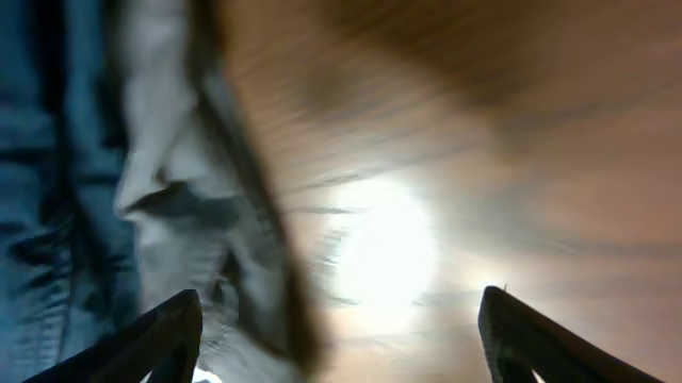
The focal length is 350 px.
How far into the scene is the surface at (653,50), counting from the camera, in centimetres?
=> Estimated at 10.5 centimetres.
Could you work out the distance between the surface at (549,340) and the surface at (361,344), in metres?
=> Straight line: 0.127 metres.
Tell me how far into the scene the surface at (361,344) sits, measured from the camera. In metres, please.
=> 0.179 metres, roughly.
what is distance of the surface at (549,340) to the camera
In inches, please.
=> It's 2.6 inches away.
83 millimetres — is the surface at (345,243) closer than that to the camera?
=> no
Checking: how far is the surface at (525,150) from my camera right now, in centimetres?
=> Close to 12.5 centimetres.
